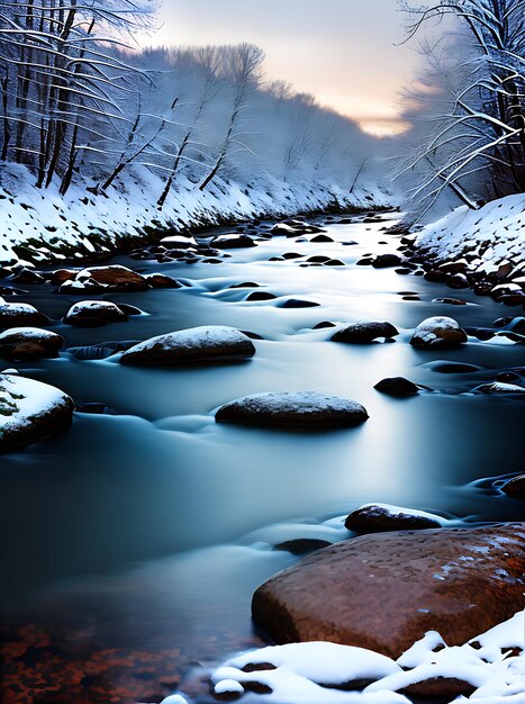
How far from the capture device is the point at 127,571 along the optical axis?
3.68 meters

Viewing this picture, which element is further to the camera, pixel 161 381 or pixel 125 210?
pixel 125 210

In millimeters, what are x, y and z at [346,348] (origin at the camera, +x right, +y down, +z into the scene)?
(1175, -55, 10203)

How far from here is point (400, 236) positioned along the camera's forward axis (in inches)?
1211

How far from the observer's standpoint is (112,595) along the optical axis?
3.37 metres

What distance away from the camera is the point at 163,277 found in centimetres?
1611

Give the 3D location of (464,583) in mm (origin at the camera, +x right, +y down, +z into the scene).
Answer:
(813, 928, 2941)

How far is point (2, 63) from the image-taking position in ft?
49.7

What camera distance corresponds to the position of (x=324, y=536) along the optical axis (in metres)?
4.13

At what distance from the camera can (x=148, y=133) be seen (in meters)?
35.0

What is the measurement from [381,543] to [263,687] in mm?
1002

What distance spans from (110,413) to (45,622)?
3.75m

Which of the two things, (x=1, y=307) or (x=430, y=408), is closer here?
(x=430, y=408)

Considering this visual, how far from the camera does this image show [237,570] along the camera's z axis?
3713mm

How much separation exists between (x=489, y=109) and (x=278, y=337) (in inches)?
623

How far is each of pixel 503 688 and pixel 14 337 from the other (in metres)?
7.55

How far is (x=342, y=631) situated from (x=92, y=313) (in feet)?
29.3

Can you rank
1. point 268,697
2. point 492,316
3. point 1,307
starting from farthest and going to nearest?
point 492,316, point 1,307, point 268,697

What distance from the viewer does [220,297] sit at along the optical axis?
1540 cm

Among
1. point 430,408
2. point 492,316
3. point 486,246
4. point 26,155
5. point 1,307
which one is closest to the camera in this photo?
point 430,408

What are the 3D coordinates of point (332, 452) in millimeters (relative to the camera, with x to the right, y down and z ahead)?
(544, 785, 5711)

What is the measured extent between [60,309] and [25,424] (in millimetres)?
6860

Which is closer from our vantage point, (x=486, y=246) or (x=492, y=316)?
(x=492, y=316)
